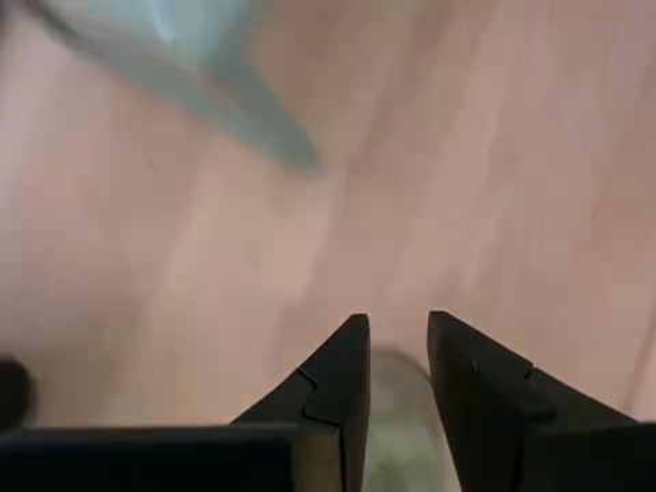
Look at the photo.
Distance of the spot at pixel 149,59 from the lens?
around 31.9 cm

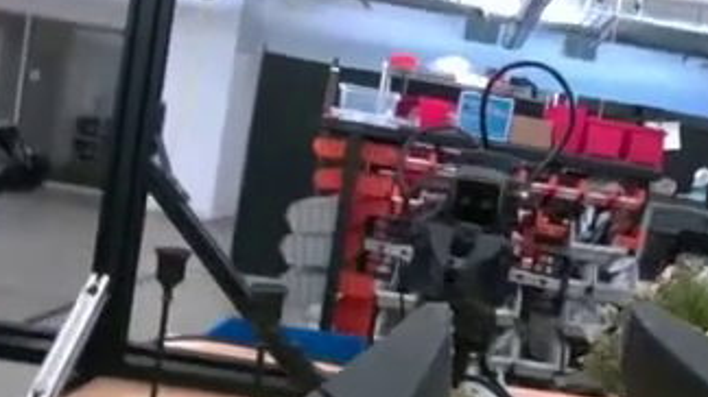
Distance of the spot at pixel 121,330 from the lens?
around 79.6 cm

